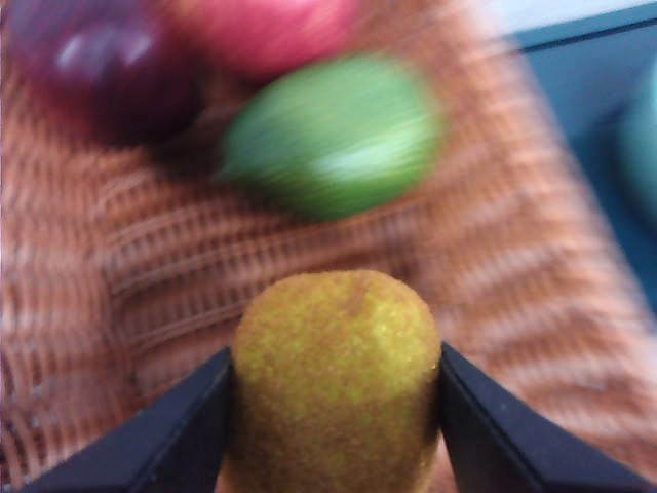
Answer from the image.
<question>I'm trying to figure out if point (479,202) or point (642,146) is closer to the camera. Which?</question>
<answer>point (479,202)</answer>
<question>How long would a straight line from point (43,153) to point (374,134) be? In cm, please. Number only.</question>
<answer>12</answer>
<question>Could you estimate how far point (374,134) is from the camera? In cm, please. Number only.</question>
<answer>16</answer>
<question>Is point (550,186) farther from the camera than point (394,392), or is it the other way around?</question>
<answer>point (550,186)</answer>
